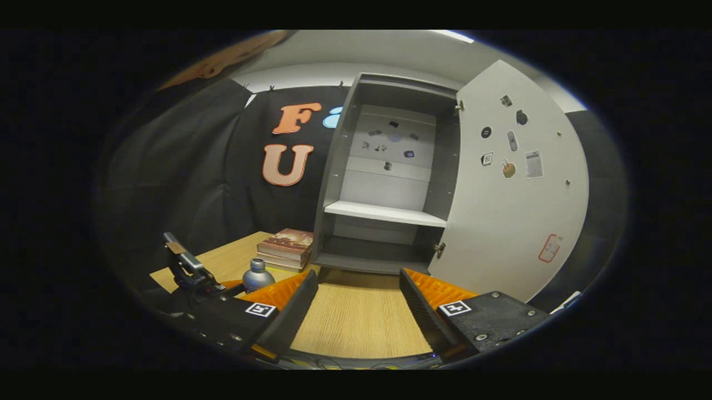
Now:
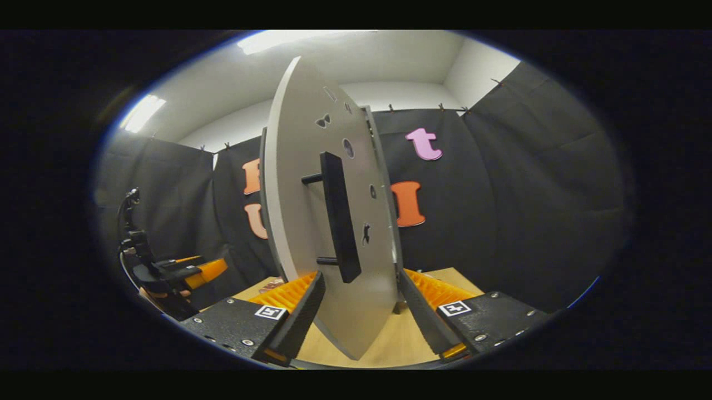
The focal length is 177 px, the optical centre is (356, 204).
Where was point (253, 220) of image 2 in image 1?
[270, 162]
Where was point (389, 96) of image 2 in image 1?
hidden
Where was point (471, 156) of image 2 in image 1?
hidden
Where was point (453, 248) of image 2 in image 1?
hidden
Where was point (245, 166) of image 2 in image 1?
[284, 108]
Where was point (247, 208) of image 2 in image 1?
[268, 147]
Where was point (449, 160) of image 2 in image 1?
hidden
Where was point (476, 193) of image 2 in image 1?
hidden
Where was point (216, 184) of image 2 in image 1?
[241, 121]
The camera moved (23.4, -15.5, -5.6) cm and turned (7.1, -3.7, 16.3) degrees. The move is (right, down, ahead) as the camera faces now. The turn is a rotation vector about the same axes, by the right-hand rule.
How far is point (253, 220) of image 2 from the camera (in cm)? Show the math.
Same point in image 1: (270, 162)
Lens distortion: too large to triangulate
Depth by eye ≈ 105.9 cm
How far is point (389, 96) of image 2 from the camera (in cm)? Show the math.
Same point in image 1: hidden, so can't triangulate
Depth by eye ≈ 189.1 cm
